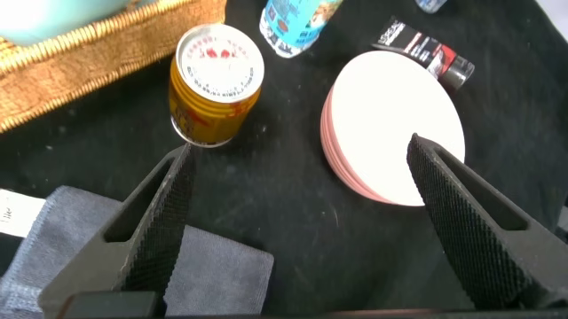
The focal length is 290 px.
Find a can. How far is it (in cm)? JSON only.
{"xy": [217, 65], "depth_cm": 18.9}
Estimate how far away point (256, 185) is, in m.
0.269
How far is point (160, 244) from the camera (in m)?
0.084
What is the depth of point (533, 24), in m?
0.542
